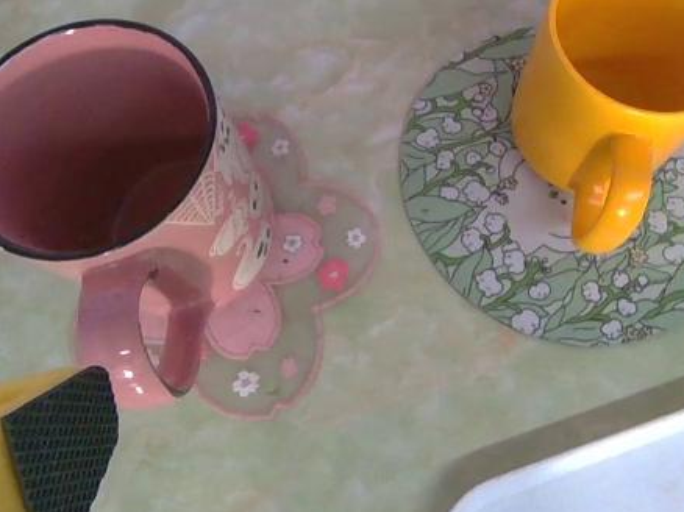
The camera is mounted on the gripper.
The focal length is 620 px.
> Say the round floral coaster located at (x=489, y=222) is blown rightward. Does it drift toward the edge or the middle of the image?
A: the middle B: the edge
B
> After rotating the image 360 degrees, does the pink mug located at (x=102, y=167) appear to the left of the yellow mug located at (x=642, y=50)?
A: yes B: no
A
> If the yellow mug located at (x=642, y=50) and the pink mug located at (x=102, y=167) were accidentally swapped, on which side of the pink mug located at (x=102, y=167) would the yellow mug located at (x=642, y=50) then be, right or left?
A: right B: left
B
